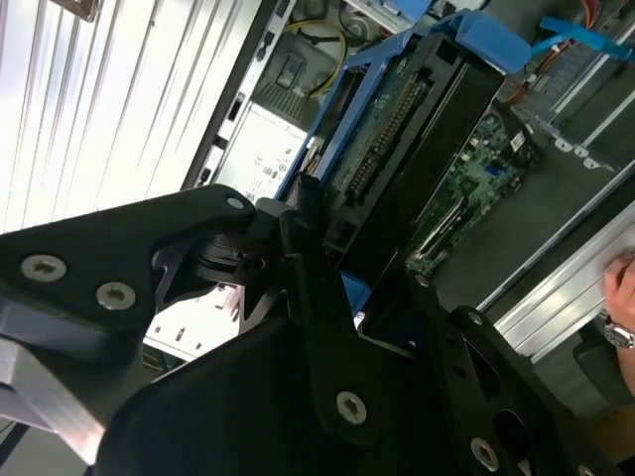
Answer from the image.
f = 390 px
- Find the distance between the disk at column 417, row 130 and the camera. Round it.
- Looking through the camera, the disk at column 417, row 130 is about 4 in away.
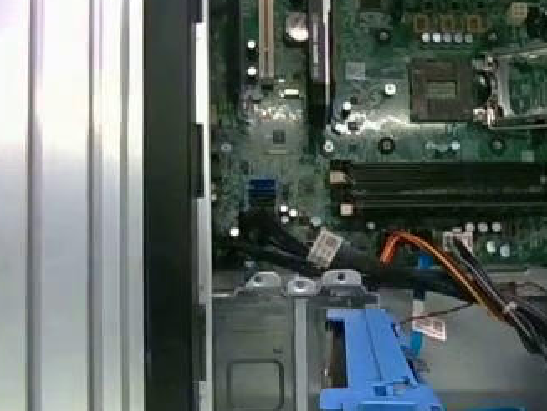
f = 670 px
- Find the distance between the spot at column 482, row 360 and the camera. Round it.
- Looking through the camera, the spot at column 482, row 360 is about 17 in away.
